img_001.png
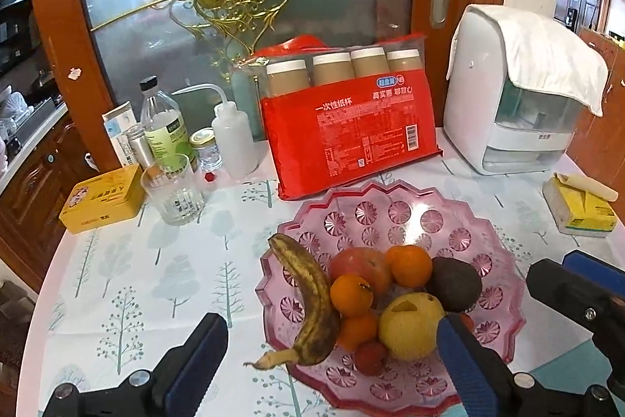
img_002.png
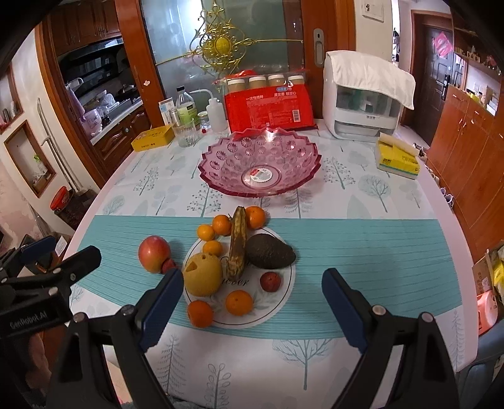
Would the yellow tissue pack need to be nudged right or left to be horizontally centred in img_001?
right
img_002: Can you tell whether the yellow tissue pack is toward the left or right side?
right
